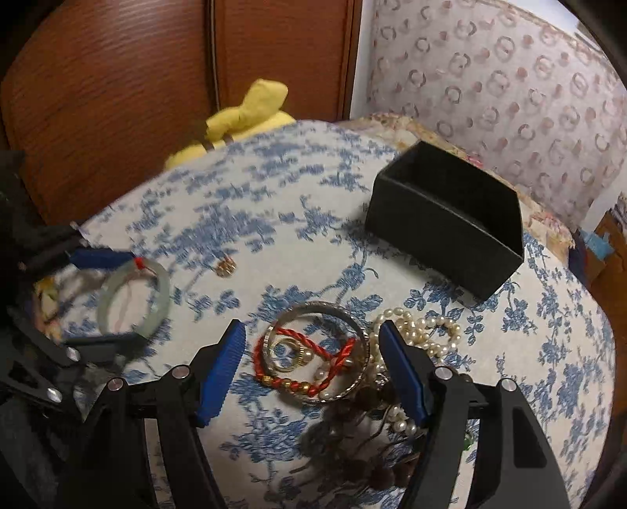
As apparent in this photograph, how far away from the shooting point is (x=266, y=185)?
24.6 centimetres

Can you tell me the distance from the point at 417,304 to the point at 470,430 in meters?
0.102

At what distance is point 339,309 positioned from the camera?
139 millimetres

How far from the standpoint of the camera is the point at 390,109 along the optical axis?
1.745m

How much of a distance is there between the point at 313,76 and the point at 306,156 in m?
0.898

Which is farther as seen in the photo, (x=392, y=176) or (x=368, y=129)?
(x=368, y=129)

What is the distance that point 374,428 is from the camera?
0.362ft

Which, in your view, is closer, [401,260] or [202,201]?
[401,260]

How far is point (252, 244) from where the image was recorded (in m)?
0.192

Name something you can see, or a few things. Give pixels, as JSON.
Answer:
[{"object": "wooden wardrobe", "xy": [116, 97]}, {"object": "red cord bracelet", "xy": [314, 352]}]

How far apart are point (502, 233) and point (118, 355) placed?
350 millimetres

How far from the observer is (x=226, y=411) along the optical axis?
11.3 centimetres

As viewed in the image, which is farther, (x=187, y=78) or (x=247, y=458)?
(x=187, y=78)

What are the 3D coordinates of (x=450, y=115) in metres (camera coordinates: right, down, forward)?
(1.109, -1.190, 1.420)

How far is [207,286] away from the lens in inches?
6.48

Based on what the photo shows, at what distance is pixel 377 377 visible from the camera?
114 mm

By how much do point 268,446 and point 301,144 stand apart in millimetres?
350

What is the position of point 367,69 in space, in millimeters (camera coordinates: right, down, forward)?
(499, -1752, 1593)
